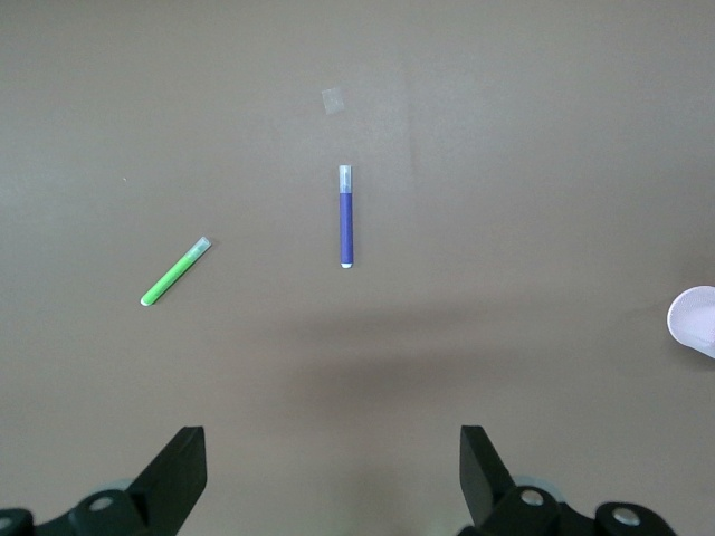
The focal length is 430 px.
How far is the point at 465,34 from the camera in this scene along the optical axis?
523mm

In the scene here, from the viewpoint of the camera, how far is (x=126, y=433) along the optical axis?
25.28 inches

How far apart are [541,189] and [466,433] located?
0.47m

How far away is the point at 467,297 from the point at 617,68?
0.33m

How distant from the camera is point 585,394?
57.4 centimetres

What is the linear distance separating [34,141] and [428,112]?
535mm

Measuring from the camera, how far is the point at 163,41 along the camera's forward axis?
1.817ft

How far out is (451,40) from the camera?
52.5 cm

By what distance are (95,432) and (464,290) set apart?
58.3cm

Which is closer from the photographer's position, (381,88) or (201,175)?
(381,88)

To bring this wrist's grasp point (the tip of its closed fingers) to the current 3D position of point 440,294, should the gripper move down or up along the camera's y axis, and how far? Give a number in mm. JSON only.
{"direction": "up", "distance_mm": 34}

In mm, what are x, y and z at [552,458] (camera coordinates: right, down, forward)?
(263, 255, 591)

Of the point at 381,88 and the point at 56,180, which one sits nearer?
the point at 381,88

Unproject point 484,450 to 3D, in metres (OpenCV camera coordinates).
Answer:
(0.037, 0.053, 0.129)

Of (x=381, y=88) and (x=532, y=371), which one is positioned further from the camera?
(x=532, y=371)

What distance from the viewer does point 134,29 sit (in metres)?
0.55

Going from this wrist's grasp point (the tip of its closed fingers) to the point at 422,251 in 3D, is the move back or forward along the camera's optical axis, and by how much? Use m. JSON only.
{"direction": "forward", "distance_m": 0.401}

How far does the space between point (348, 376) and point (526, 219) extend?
0.32 m

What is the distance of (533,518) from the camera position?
9.7 centimetres

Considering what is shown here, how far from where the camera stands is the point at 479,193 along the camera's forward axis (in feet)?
1.80

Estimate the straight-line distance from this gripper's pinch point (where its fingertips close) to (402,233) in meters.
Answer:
0.42

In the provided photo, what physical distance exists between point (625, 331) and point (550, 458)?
0.659ft

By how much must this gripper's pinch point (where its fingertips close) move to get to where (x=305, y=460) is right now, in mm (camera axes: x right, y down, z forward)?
(-70, 209, 460)

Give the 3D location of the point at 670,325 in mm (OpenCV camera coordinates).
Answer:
(394, 67, 545)

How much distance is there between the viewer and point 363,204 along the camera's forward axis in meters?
0.56
